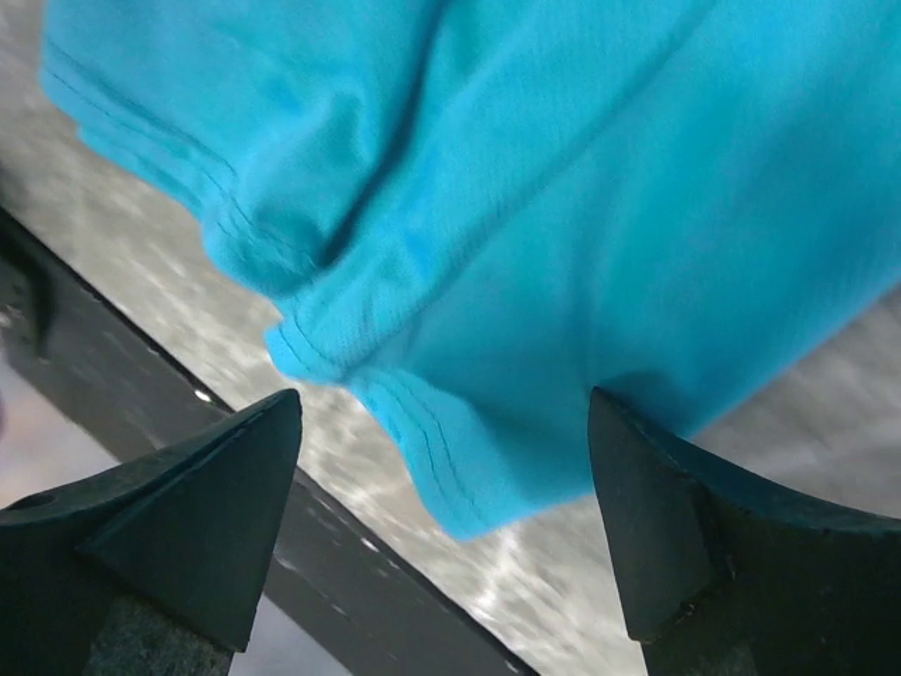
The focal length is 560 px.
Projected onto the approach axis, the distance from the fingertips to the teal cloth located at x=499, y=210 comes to 1.8 cm.
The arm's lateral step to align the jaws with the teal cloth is 1.3 cm right.
